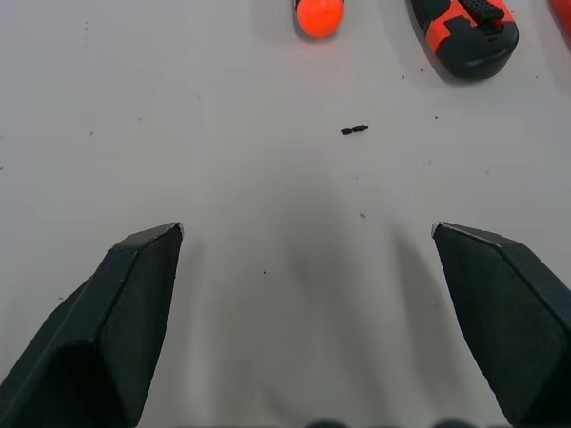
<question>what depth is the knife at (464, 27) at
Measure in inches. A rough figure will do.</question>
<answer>About 6 in</answer>
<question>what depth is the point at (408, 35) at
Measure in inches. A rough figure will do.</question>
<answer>About 7 in</answer>
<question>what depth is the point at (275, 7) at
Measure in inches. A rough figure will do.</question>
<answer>About 7 in</answer>
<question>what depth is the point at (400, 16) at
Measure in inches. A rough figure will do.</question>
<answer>About 7 in</answer>
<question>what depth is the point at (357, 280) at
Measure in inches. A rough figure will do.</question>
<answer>About 5 in</answer>
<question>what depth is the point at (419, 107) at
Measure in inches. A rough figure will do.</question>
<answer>About 6 in</answer>
